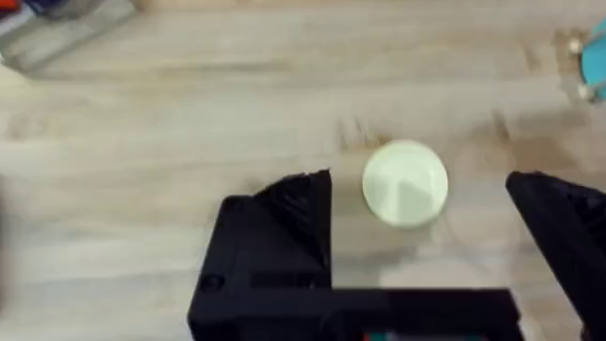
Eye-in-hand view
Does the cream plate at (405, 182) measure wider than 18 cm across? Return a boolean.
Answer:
false
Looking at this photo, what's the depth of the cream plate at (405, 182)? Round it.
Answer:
53 cm
